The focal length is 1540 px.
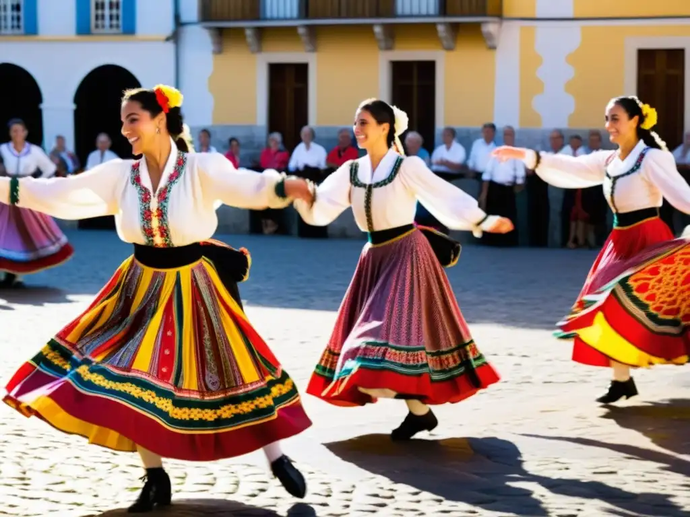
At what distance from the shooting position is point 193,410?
5688mm

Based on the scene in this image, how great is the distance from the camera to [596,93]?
78.6 ft

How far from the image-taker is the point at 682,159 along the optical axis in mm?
20531

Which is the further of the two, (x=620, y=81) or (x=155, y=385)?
(x=620, y=81)

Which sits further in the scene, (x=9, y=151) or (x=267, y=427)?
(x=9, y=151)

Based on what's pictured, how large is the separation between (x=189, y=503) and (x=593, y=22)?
19.1 m

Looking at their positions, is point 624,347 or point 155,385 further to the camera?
point 624,347

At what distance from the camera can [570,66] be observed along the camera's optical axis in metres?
24.2

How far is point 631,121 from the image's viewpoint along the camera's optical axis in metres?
8.30

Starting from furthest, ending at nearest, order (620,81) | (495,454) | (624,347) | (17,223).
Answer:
(620,81) → (17,223) → (624,347) → (495,454)

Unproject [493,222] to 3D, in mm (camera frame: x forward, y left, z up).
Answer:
(6902, -665, 161)

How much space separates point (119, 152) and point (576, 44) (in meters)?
8.78

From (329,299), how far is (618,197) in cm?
492

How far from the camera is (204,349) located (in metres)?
5.82

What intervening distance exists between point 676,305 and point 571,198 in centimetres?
1173

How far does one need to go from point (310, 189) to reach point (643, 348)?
9.33 ft

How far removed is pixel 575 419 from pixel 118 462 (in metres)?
2.33

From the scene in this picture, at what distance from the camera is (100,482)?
618cm

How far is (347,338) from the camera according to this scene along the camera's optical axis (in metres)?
7.17

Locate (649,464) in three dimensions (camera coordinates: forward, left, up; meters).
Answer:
(6.48, -1.28, -0.87)

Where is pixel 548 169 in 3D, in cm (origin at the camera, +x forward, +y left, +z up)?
(853, -112, 49)

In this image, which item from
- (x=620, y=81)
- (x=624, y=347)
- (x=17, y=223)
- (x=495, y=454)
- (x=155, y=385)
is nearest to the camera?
(x=155, y=385)

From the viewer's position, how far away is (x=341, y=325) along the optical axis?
24.0ft
